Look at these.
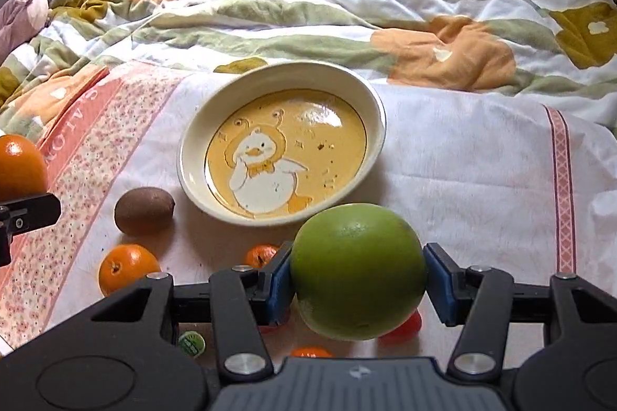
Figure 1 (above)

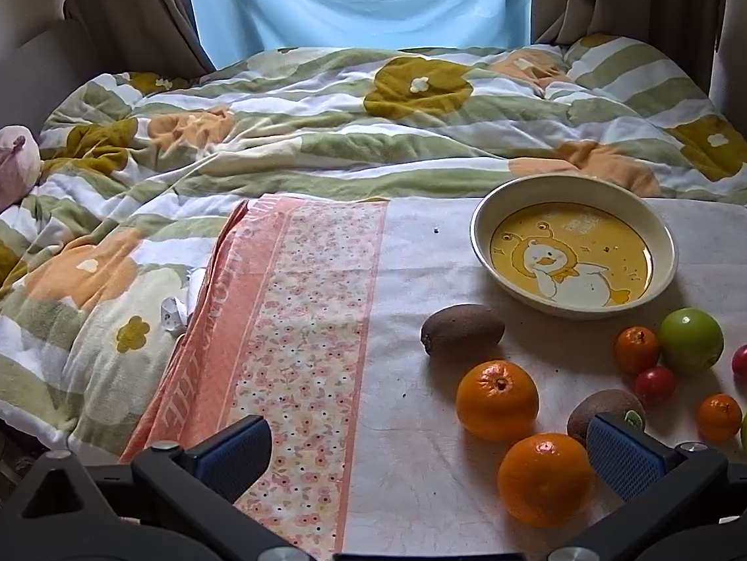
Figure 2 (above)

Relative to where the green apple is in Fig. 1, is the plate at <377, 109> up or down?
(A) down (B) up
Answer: B
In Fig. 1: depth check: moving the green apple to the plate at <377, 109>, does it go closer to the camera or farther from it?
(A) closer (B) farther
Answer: B
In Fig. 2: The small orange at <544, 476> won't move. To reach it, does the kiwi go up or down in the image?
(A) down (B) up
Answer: A
